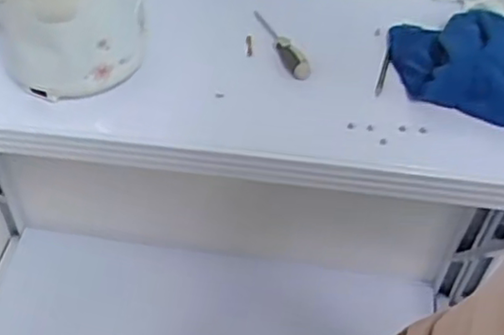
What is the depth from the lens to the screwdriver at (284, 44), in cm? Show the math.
Edge pixels: (254, 11), (308, 78)
True span parallel to the image plane ≈ 12.9 cm
Span in pixels = √((308 - 254)² + (78 - 11)²) = 86 px
Focal length ≈ 650 px
Depth = focal length × true span / span in pixels = 650 × 12.9 / 86 = 97.5 cm
